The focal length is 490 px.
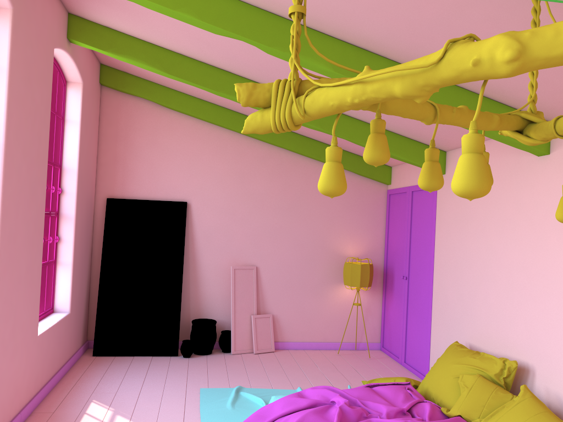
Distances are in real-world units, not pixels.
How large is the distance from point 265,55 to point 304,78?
1.65 ft

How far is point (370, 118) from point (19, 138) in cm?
363

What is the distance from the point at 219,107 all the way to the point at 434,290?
4015mm

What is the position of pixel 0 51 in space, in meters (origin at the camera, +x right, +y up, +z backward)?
(-2.20, 1.29, -3.81)

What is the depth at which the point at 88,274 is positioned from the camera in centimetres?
694

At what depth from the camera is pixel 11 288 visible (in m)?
4.09

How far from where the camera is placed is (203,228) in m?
7.38

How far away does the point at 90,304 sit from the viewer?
710cm

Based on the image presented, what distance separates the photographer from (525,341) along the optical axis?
14.5 feet

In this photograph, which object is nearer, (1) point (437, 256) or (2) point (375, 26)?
(2) point (375, 26)

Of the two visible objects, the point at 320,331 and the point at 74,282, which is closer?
the point at 74,282

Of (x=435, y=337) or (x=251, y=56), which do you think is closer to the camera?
(x=251, y=56)

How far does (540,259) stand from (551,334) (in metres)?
0.65

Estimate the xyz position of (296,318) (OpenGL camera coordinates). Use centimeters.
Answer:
(23, -160, -760)

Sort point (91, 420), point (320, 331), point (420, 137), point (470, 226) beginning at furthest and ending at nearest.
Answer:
1. point (320, 331)
2. point (420, 137)
3. point (470, 226)
4. point (91, 420)

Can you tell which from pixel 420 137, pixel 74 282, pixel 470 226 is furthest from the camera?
pixel 74 282

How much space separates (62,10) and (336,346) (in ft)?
19.2

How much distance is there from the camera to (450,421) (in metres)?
3.87

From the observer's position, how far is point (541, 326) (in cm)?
421

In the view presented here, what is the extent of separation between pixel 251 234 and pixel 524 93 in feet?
14.9

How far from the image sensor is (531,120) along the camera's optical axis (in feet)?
7.36

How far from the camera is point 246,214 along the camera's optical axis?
749 cm

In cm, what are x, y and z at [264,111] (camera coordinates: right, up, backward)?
(-6, 39, -182)
